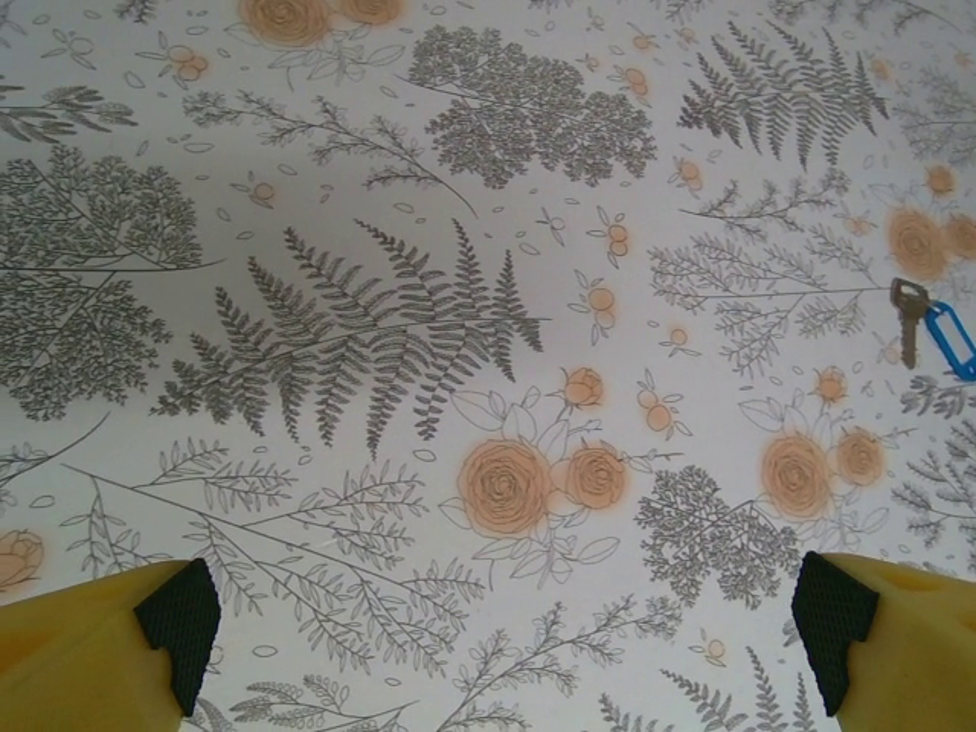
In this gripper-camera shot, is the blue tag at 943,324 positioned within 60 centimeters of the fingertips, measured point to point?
yes
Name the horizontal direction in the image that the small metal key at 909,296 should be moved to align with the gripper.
left
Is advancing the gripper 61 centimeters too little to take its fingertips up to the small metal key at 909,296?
no
